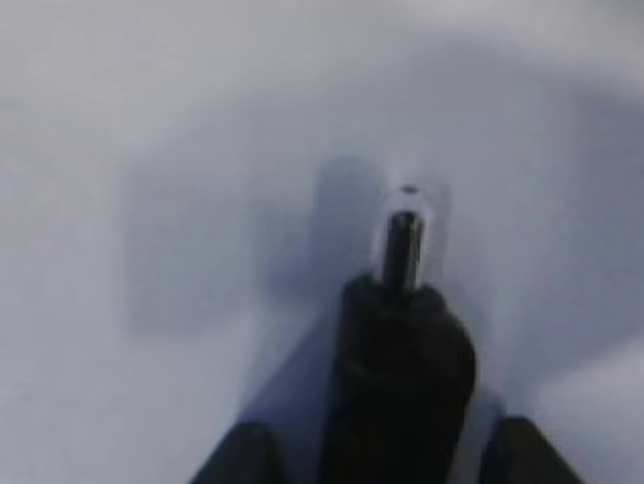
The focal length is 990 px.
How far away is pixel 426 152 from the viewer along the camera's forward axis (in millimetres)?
108

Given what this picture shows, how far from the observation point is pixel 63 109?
108mm

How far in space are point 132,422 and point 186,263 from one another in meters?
0.022

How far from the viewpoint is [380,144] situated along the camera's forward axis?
108 mm

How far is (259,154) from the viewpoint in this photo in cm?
10.9

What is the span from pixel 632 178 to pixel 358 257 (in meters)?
0.032

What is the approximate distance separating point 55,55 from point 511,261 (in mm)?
55

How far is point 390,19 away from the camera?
0.341 ft

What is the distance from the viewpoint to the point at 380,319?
10.5 centimetres

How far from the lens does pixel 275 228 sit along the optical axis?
112 millimetres

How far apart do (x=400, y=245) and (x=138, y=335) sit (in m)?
0.033

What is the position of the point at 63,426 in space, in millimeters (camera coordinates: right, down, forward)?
(-31, 22, 121)

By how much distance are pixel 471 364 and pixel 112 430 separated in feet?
0.144

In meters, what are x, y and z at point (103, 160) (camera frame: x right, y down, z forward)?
(-0.024, -0.009, 0.110)

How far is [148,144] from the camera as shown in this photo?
0.358ft

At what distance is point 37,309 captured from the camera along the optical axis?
0.380 feet

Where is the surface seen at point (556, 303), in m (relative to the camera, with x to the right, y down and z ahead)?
(0.027, 0.007, 0.114)

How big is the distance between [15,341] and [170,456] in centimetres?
2.3
